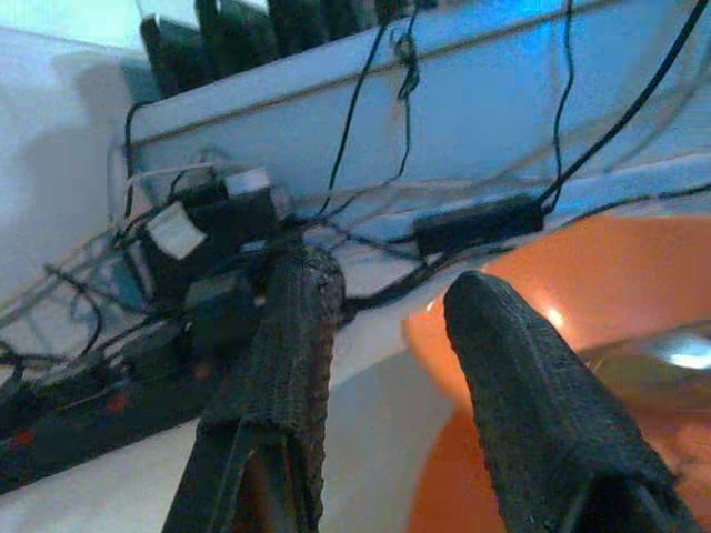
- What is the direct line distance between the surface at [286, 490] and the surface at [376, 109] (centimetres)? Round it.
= 48
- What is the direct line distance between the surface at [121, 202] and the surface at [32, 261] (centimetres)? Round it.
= 14
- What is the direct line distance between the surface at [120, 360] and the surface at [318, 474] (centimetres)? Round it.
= 30
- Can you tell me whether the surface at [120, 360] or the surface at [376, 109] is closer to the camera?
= surface at [120, 360]
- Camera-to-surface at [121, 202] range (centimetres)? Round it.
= 57
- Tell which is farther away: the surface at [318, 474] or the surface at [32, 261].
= surface at [32, 261]
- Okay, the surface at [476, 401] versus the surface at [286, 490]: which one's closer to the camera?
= surface at [286, 490]
